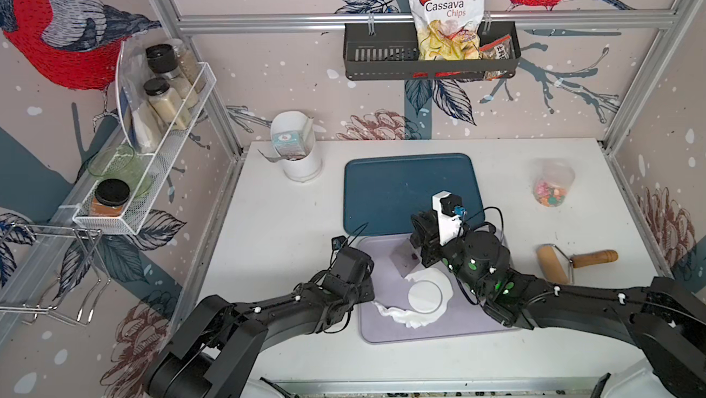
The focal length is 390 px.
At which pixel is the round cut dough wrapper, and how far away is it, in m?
(425, 297), 0.911 m
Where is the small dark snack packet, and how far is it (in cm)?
(501, 48), 87.1 cm
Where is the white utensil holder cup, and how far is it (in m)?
(306, 169), 1.121 m
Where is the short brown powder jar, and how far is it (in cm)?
(111, 195), 60.3 cm
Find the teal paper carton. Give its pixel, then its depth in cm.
(289, 143), 106.2 cm
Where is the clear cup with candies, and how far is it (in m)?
(552, 181), 1.038 m
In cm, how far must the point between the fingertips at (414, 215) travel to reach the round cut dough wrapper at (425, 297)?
23.0
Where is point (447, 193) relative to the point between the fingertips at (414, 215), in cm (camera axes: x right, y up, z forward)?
5.5, 5.0, -10.0
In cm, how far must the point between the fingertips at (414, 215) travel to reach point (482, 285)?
20.9
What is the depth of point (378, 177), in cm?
114.8
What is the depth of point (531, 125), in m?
1.24
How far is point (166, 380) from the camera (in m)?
0.43
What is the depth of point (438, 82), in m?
1.13
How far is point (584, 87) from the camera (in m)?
1.15
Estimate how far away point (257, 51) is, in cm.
103.7
